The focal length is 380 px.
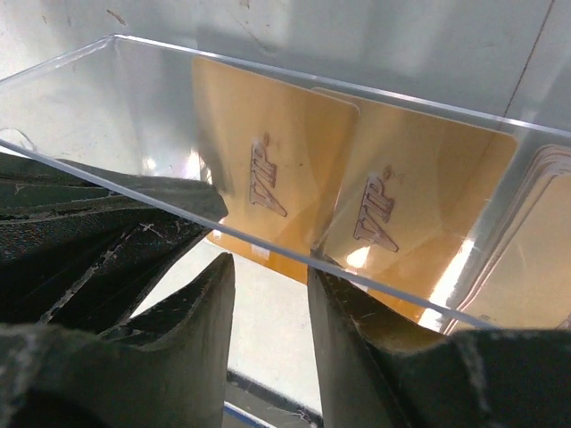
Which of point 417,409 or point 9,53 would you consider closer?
point 417,409

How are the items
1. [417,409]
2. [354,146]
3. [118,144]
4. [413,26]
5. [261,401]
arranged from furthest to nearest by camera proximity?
[261,401] > [118,144] > [354,146] > [413,26] > [417,409]

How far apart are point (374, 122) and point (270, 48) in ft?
0.12

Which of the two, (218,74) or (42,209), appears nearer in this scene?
(42,209)

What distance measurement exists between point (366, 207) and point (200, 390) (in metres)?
0.07

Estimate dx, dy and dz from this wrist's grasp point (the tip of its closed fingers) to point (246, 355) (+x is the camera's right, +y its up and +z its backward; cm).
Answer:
(-2.0, -7.7, -10.7)

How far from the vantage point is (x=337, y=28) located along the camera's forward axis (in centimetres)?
9.8

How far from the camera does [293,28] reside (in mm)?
103

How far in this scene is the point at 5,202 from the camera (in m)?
0.09

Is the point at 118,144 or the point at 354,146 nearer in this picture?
the point at 354,146

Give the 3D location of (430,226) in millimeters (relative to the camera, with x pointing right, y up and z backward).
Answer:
(44, -4, -118)

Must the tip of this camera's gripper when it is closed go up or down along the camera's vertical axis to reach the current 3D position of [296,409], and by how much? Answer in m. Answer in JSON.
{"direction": "down", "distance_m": 0.126}

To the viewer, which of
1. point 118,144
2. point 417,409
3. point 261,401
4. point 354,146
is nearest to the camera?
point 417,409

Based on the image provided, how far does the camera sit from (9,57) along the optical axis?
160mm

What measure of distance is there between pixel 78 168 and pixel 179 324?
0.220 feet

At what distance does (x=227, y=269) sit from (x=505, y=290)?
3.42 inches

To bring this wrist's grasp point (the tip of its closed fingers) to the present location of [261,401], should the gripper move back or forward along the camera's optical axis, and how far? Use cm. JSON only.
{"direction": "forward", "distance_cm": 14.9}

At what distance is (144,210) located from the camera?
122mm

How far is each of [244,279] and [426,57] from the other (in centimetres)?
13.6

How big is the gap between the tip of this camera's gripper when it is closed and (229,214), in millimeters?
24

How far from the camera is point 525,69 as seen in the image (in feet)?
0.28

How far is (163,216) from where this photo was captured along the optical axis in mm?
128

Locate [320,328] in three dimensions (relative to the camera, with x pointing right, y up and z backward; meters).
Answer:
(0.009, -0.031, -0.104)

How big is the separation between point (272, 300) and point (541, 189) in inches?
5.16

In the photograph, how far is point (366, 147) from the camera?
11.1 centimetres

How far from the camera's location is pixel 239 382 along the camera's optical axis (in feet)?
0.97

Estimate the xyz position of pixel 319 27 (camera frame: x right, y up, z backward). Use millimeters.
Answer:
(9, 48, -99)
